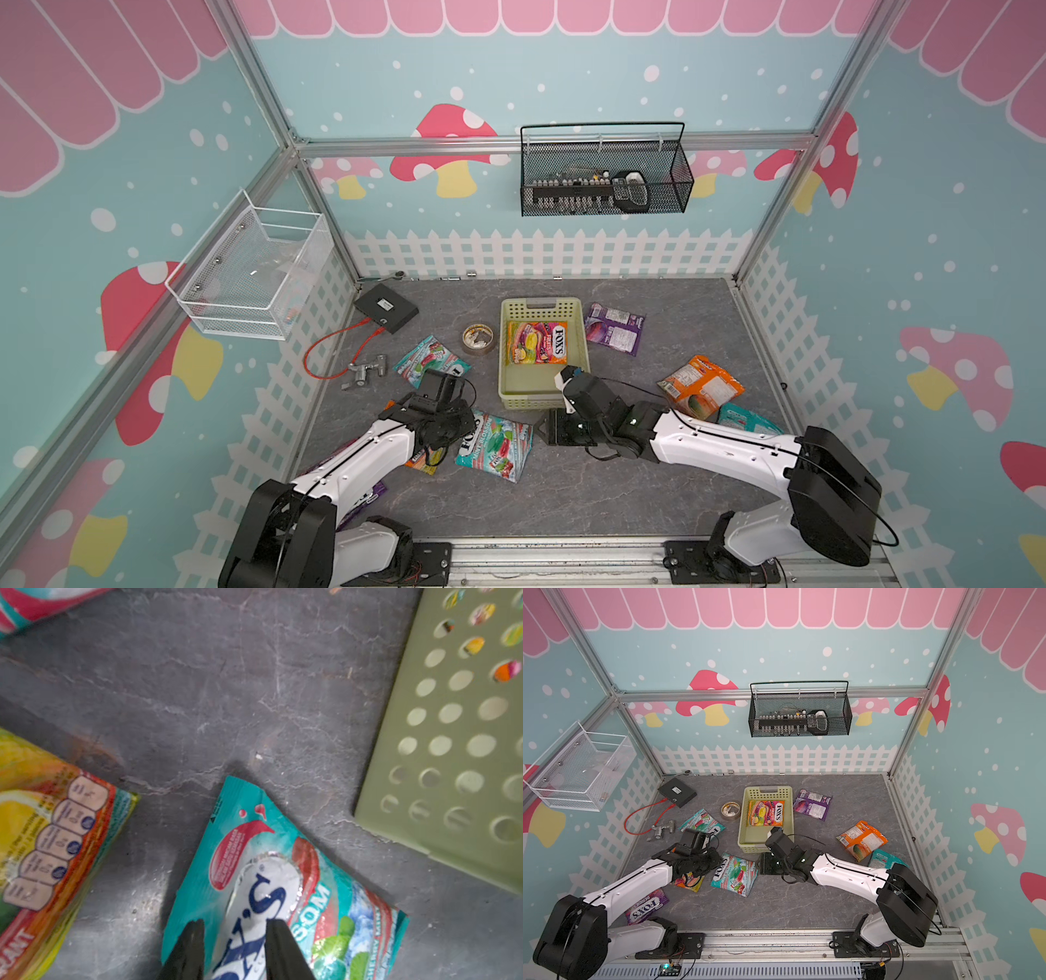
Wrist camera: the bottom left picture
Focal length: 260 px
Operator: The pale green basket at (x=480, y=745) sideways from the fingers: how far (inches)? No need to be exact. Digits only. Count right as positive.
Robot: 4
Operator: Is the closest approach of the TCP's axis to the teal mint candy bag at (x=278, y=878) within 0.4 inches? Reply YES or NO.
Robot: NO
